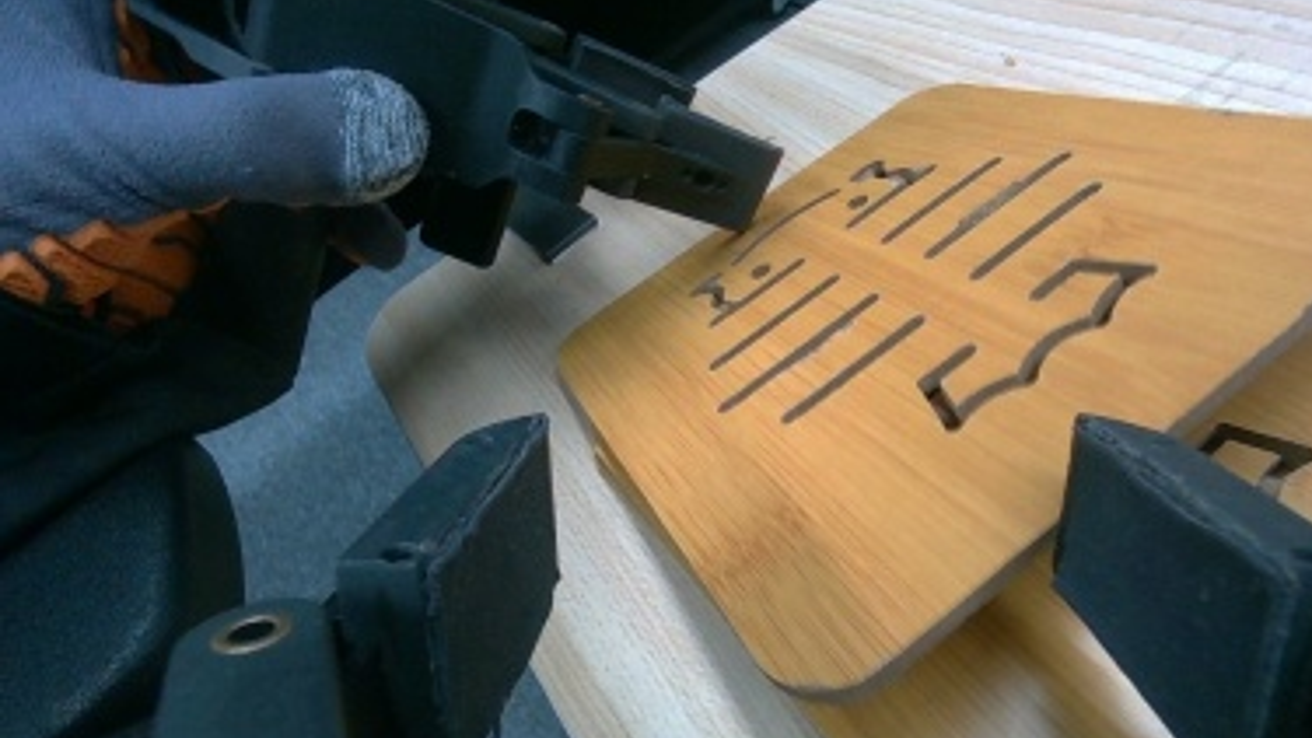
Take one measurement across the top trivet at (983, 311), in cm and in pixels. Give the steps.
Real size ≈ 14.4 cm
Endpoints: (675, 547), (1239, 116)
Size in pixels = √((1239 − 675)² + (547 − 116)²) = 710 px
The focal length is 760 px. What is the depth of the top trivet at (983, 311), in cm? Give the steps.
Distance = focal length × real size / size in pixels = 760 × 14.4 / 710 = 15.4 cm
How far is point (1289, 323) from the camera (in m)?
0.120
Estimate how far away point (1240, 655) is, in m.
0.068
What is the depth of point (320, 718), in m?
0.053
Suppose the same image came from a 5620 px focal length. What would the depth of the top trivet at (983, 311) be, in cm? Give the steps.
Distance = focal length × real size / size in pixels = 5620 × 14.4 / 710 = 114.0 cm
